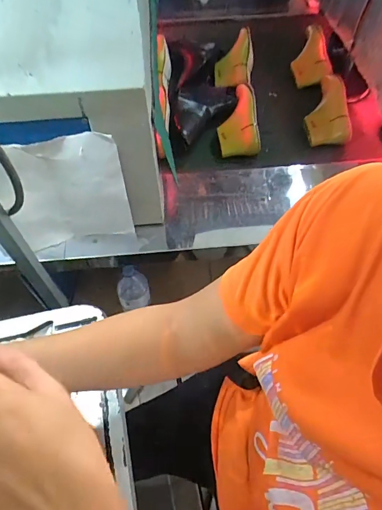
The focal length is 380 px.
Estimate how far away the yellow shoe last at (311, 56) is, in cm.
116.5
